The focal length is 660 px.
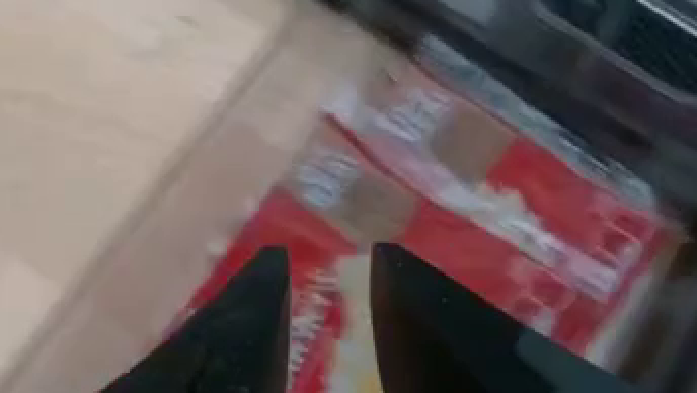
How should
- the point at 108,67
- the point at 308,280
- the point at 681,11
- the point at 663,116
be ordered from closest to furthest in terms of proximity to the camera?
the point at 681,11 < the point at 308,280 < the point at 663,116 < the point at 108,67

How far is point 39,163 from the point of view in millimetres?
252

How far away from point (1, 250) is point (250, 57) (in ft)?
0.415

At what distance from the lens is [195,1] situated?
0.273 meters

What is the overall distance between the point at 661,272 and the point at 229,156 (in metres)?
0.169

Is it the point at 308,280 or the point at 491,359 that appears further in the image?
the point at 308,280

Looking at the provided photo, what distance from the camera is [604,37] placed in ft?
0.682

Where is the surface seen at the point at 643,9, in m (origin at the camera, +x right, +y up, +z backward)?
(0.079, 0.051, -0.188)

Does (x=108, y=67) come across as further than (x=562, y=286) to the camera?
Yes

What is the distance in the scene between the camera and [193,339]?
0.071m

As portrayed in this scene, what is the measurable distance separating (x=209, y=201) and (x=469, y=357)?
19.8 cm

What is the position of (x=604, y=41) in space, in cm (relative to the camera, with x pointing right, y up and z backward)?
(7.7, 4.8, -21.0)

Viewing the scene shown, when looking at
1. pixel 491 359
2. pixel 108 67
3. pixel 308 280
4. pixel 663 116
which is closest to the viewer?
pixel 491 359

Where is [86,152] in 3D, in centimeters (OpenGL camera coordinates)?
(-10.7, 1.7, -25.5)

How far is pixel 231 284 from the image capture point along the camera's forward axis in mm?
88

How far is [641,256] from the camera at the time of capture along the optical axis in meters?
0.235

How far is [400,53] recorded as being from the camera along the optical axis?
259mm

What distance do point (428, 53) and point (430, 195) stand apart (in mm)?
59

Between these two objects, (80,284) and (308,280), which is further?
(80,284)

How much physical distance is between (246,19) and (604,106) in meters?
0.143

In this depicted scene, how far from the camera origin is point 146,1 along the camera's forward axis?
0.888 feet

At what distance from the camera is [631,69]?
217 millimetres

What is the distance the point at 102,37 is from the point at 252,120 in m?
0.075
